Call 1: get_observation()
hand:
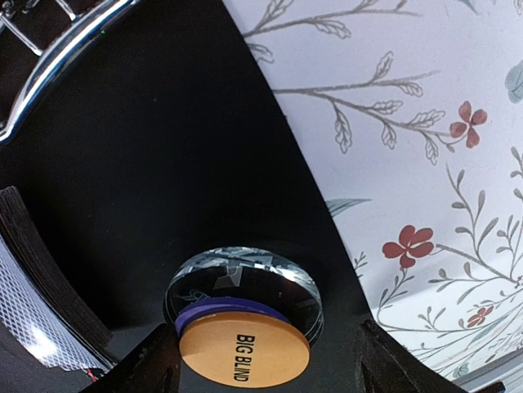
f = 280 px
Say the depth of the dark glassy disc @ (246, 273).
0.082 m.
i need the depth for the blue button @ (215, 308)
0.081 m.
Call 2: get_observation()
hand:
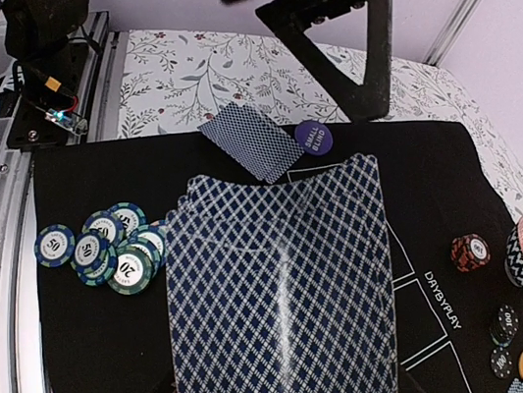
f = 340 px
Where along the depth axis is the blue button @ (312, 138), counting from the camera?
0.376 m.
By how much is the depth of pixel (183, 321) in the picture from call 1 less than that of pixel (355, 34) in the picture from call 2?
0.536 m.
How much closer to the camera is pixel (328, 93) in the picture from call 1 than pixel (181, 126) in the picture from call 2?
0.293 m.
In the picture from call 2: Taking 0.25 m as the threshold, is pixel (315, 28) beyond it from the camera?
Yes.
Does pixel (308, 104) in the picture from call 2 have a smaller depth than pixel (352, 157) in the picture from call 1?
No.
